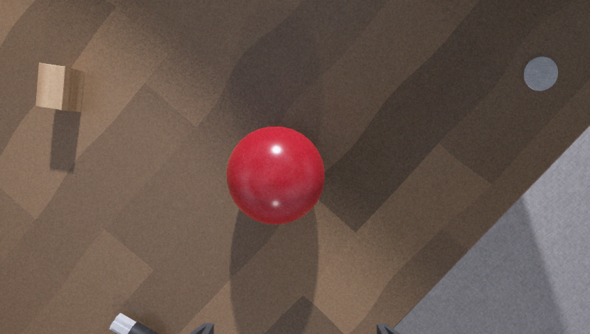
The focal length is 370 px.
Question: Guess how far the ball near (275, 175) is from the lens. Give it in cm. Just the number.
Answer: 21.7

Question: Work out how far the coin near (540, 74) is from the camera's viewpoint. Give it in cm. Just the number.
Answer: 26.9

Question: Point (350, 117) is less than 60 centimetres from camera, true?
Answer: yep

Question: what's the gap in depth from the block near (59, 88) to point (25, 308)
Give it in cm. Just the number.
Answer: 4.1

Question: From this vantage point, how far off is point (541, 165)? Give it in cm. Just the number.
Answer: 27.7

Question: what is distance between the coin near (540, 74) and the ball near (275, 175)
Give it in cm. Just the number.
Answer: 21.1

Question: What distance separates point (319, 225) from the camera? Give it in cm. Just the number.
Answer: 28.7

